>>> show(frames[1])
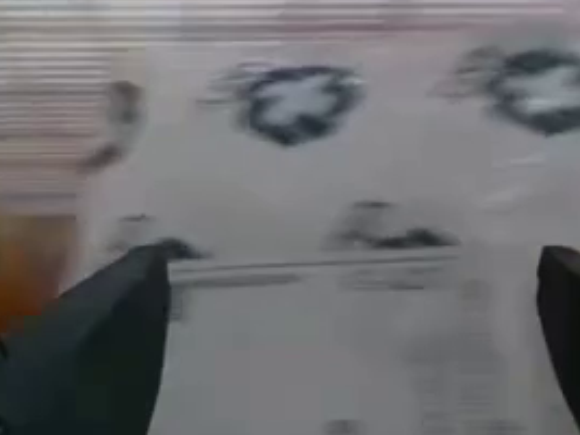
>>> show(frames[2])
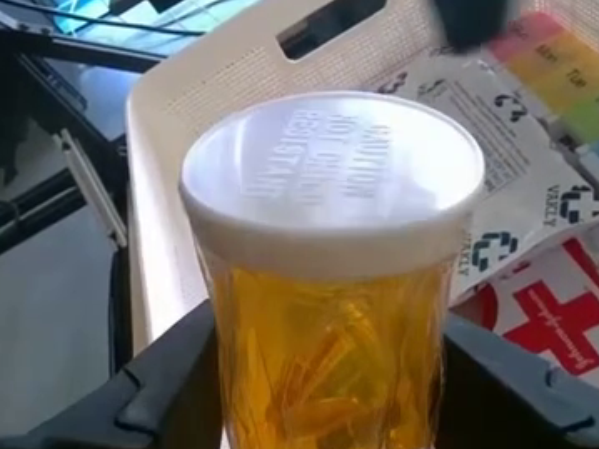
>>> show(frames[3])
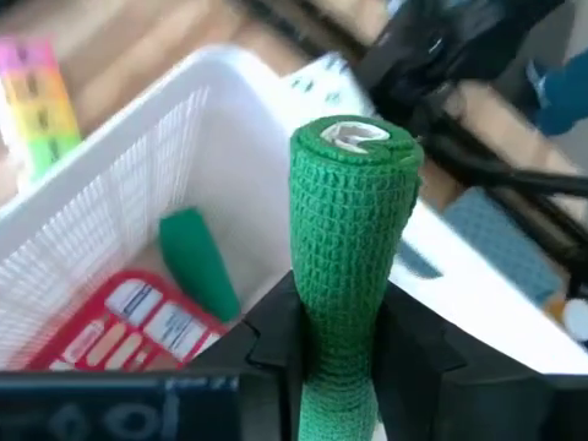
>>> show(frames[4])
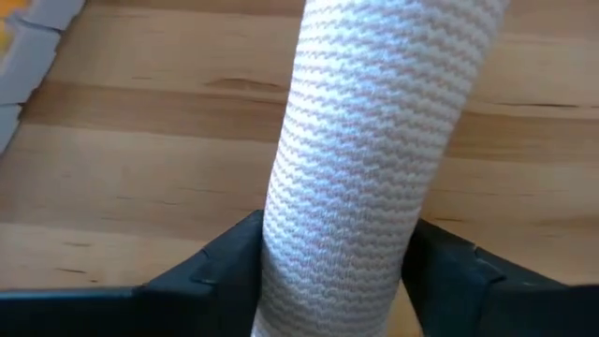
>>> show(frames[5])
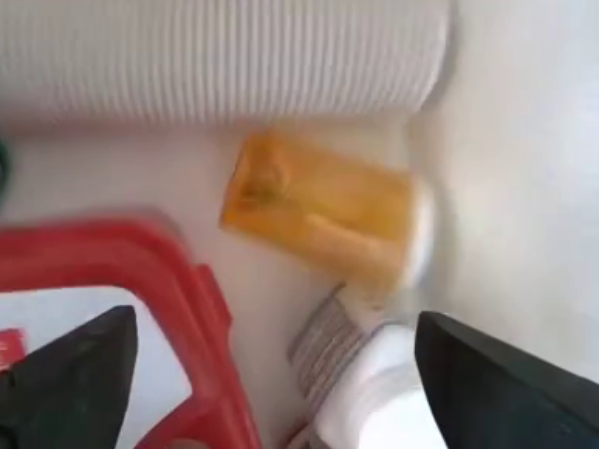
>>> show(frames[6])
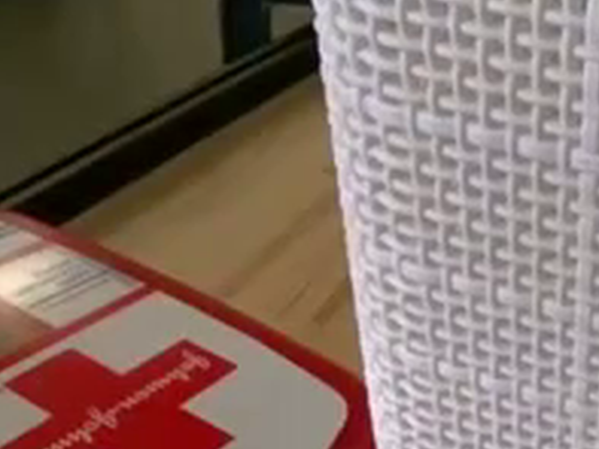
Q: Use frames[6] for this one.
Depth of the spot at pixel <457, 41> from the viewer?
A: 14.1 centimeters
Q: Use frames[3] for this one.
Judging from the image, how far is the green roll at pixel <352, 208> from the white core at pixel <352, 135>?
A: 1.9 centimeters
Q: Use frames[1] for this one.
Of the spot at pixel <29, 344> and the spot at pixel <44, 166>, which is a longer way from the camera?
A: The spot at pixel <44, 166>
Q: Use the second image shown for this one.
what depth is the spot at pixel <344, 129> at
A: 8.8 centimeters
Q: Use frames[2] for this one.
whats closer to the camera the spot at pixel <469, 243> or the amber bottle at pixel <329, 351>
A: The amber bottle at pixel <329, 351>
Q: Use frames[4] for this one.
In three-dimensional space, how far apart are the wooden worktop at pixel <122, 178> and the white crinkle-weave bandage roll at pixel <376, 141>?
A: 10.1 centimeters
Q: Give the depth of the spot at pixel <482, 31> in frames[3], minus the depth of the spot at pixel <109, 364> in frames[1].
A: 27.4 centimeters
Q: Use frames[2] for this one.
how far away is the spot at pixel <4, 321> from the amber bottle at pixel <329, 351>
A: 228.7 centimeters
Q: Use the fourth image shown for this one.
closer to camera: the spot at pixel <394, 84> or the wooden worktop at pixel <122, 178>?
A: The spot at pixel <394, 84>
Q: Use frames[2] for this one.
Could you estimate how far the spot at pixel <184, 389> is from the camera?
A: 6.8 centimeters
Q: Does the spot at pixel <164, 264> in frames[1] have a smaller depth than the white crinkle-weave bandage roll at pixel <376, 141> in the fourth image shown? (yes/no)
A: No
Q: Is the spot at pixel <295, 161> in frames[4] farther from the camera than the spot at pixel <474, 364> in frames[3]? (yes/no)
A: Yes
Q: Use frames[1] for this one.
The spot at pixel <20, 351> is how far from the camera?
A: 7.2 centimeters
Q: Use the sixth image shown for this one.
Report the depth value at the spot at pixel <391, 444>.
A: 19.5 centimeters
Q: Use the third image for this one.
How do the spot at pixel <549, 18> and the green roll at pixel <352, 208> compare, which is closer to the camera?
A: The green roll at pixel <352, 208>
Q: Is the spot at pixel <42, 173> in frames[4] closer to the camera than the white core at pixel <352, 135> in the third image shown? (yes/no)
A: No
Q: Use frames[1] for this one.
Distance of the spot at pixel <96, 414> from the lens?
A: 7.9 centimeters
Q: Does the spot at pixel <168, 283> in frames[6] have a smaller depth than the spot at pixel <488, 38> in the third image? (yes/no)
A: Yes
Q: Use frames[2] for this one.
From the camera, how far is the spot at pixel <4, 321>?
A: 202.3 centimeters
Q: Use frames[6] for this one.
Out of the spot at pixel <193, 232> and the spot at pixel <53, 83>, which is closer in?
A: The spot at pixel <193, 232>
